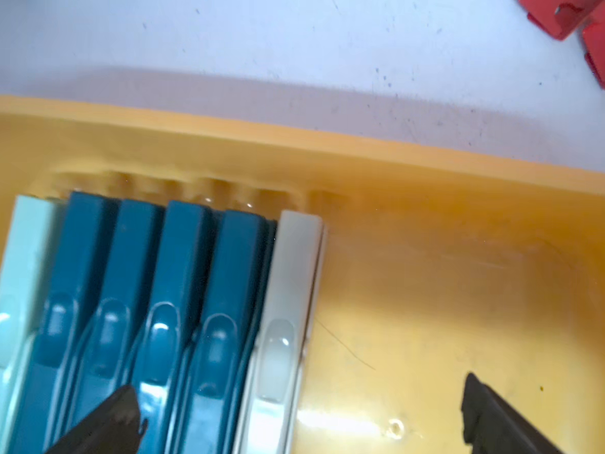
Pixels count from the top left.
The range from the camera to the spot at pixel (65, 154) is 192 millimeters.
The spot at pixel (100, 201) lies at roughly 183 millimeters from the camera.
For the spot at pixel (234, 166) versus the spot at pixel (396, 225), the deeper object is the spot at pixel (396, 225).
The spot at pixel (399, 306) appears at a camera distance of 195 millimeters.
